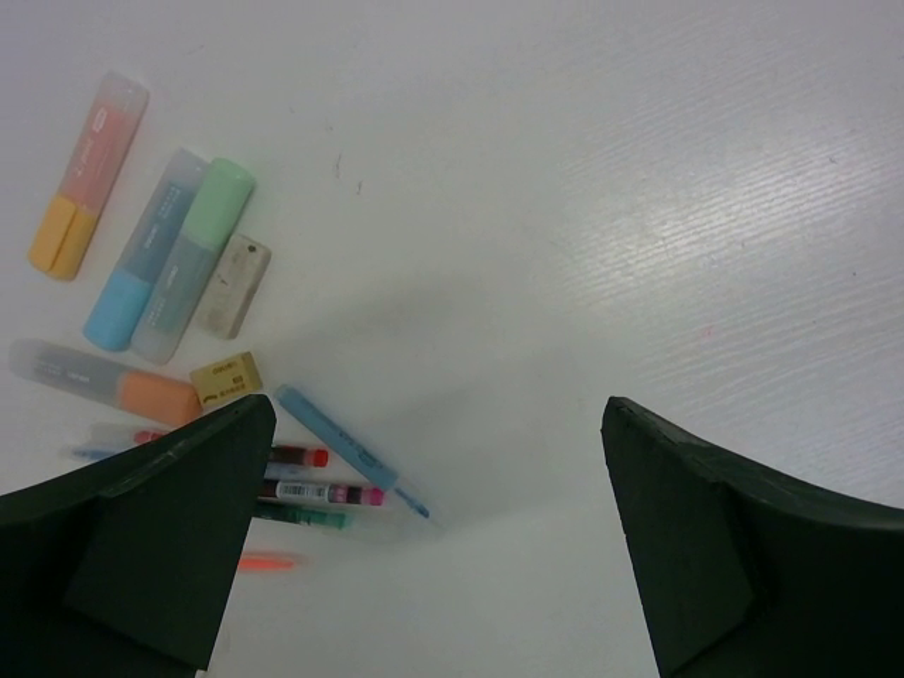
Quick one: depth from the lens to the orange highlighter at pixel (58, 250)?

Looks like 11.8 inches.

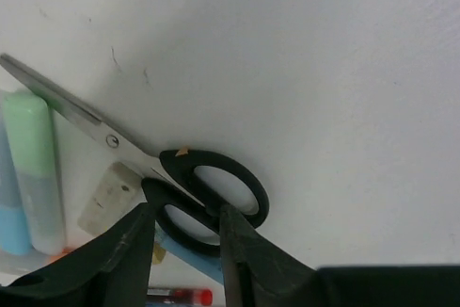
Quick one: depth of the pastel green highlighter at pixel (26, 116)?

Looks like 7.1 inches.

